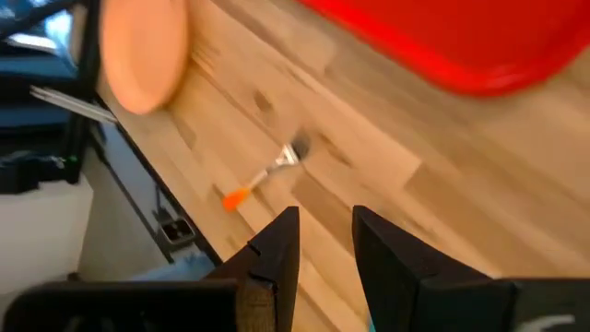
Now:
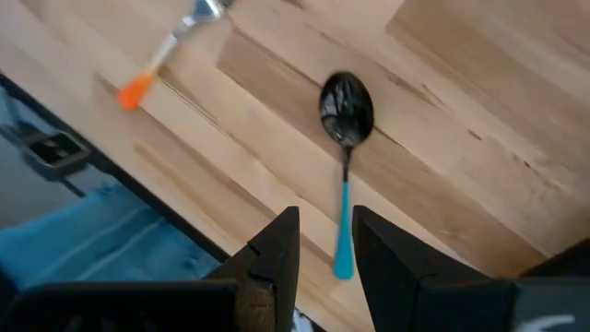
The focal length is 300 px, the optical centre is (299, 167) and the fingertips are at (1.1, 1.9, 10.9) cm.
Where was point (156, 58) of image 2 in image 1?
[252, 181]
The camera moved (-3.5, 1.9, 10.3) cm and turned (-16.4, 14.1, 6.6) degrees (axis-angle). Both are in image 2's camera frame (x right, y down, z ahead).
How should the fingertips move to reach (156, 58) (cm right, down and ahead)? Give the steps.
Match in image 1: (252, 181)
Lens distortion: small
Without the rotation = (252, 181) rotated by (16.4, -14.1, -6.6) degrees = (166, 102)
Parallax in y = 102 - 58 = 44 px
Pixels from centre = 102 - 167 = -65 px
Depth = (focal length · move down - pixels from centre · move ahead) / parallax = (300 · 1.9 - (-65) · 10.3) / 44 = (570 - (-669.5)) / 44 = 1239.5 / 44 = 28.2 cm
Right of the camera ≈ -13.6 cm
Down from the camera ≈ -10.4 cm
Offset = (right, down, depth) - fingertips = (-13.6, -10.4, 28.2) - (1.1, 1.9, 10.9) = (-14.7, -12.3, 17.3) cm
Between the fingers? no
